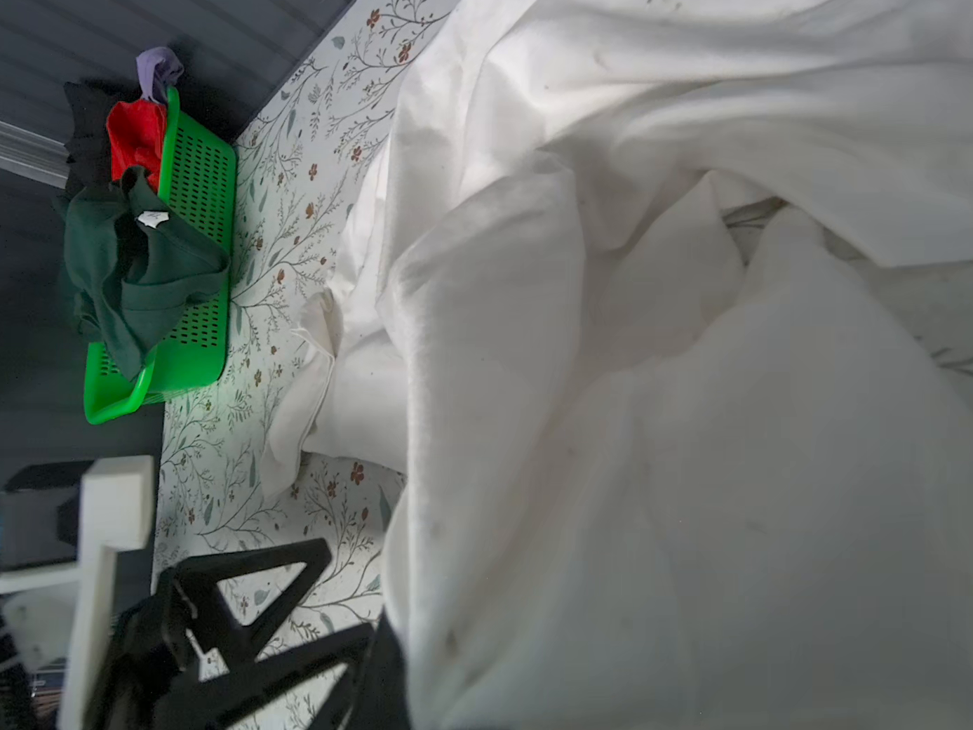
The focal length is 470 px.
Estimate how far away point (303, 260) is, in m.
0.478
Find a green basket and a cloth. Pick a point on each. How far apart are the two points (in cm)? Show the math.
Green basket: pixel (184, 365), depth ≈ 52.2 cm
Cloth: pixel (142, 271), depth ≈ 49.0 cm
Gap in the image plane ≈ 9.7 cm
Depth gap = 52.2 - 49.0 = 3.2 cm
Distance = sqrt(gap in the image plane^2 + depth gap^2) = sqrt(9.7^2 + 3.2^2) = 10.2 cm
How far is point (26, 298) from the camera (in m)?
0.661
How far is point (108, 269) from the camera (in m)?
0.475
